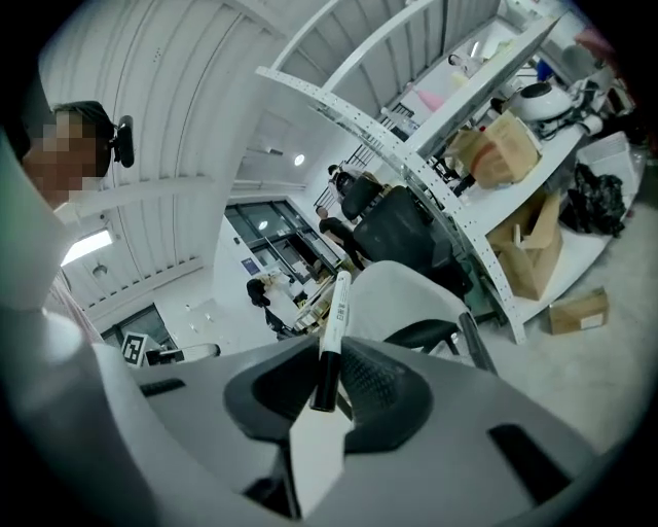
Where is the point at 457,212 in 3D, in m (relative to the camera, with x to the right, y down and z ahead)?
(0.413, -0.158, 0.415)

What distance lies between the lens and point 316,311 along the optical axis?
7.749ft

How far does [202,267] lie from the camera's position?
259.2 centimetres

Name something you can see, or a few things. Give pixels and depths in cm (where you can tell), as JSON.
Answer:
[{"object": "chair", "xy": [411, 300], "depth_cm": 44.2}, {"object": "marker", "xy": [334, 330]}]

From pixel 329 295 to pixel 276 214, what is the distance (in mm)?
4463

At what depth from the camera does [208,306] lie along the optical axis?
2010mm

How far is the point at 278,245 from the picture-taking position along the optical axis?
15.916 feet

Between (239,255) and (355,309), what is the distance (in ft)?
11.762

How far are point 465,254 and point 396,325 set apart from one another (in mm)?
760

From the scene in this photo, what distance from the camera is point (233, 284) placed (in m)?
2.892

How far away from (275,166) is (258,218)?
210.1cm

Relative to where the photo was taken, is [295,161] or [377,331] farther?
[295,161]

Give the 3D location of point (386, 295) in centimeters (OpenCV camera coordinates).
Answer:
(19.1, 12.1, 51.0)

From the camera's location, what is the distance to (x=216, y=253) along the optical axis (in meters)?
3.010

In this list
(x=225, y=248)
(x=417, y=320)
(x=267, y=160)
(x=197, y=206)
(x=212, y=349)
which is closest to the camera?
(x=212, y=349)

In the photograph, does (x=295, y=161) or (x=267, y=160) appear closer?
(x=267, y=160)

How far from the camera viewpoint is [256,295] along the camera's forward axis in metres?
2.771

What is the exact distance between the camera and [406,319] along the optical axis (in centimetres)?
49.0
